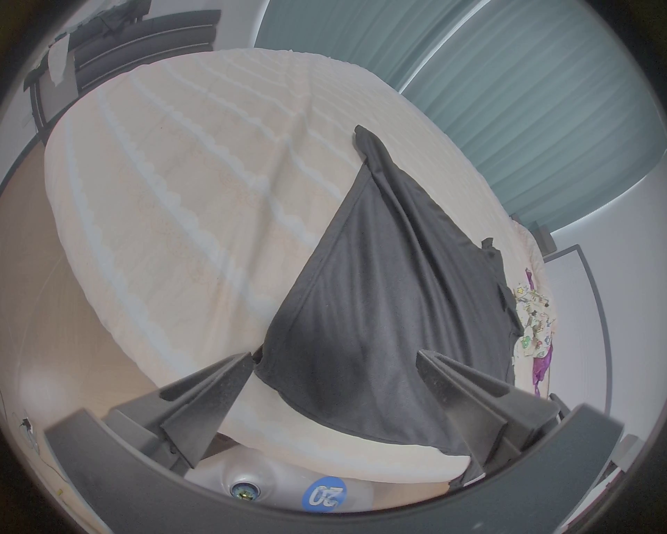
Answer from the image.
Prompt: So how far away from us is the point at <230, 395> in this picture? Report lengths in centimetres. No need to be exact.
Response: Its depth is about 7 cm.

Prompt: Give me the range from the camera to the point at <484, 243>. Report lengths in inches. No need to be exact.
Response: 15 in or so.

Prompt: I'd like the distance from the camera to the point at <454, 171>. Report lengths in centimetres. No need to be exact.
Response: Maybe 53 cm.

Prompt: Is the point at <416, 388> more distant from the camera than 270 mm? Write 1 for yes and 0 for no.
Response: 0

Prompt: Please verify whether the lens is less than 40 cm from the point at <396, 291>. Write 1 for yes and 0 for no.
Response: 1

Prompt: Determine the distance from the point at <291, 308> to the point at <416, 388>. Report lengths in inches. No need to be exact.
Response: ~6 in

